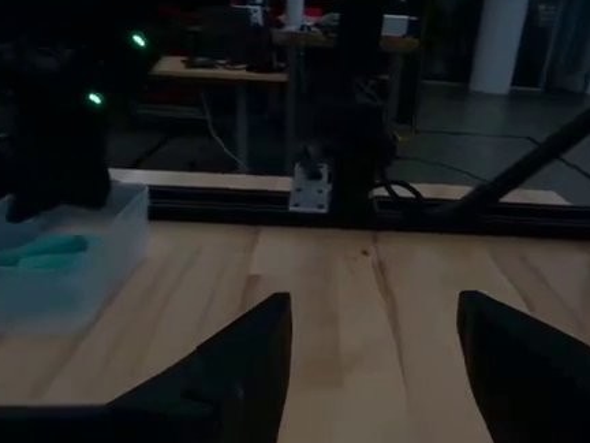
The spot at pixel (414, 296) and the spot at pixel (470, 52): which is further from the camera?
the spot at pixel (470, 52)

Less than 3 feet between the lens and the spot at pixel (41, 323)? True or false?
true

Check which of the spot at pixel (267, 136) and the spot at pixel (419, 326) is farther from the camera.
the spot at pixel (267, 136)

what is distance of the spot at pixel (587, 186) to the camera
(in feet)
10 feet

